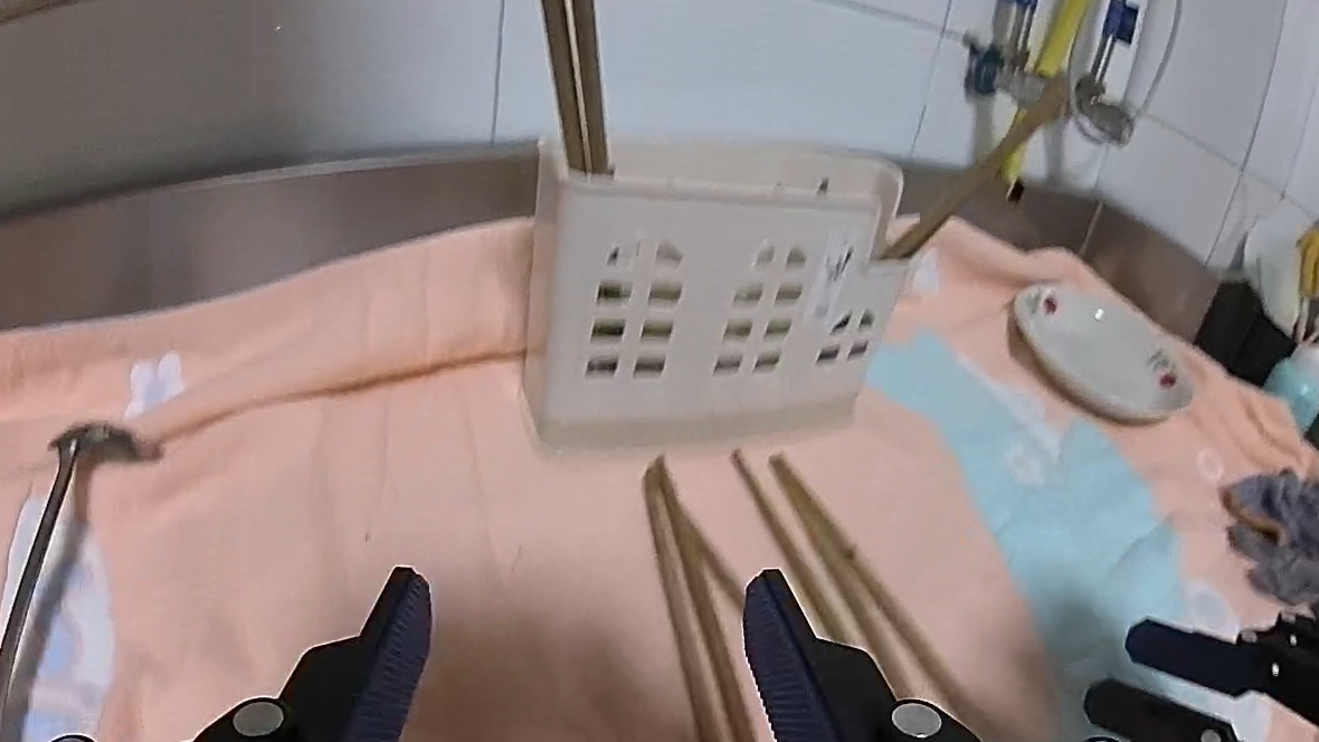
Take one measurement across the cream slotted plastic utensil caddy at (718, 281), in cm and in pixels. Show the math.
True size ≈ 14.8 cm
Opposite edges: (713, 436), (723, 144)
Apparent size = sqrt((723 - 713)^2 + (436 - 144)^2) = 292 px
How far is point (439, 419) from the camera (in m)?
0.346
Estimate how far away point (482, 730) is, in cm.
22.0
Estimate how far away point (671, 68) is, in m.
0.375
